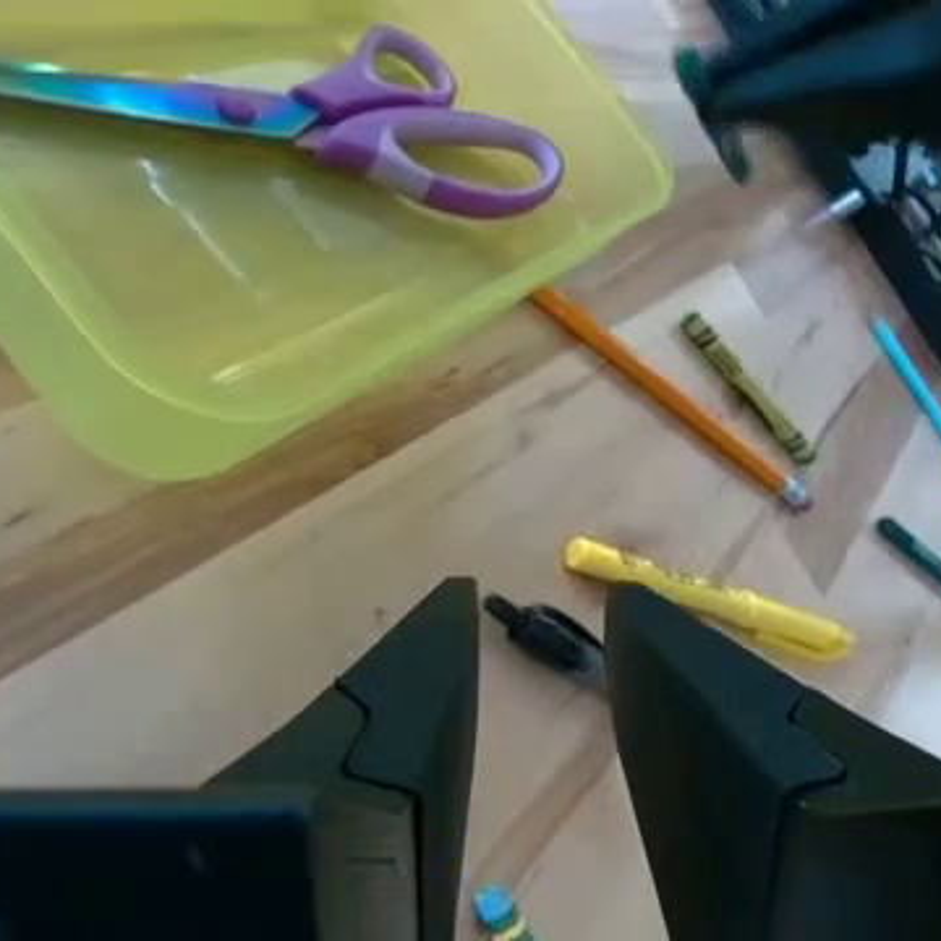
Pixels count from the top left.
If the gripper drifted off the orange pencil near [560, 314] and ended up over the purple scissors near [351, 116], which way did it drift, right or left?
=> left
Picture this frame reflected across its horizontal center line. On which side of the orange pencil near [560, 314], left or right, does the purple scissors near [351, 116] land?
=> left
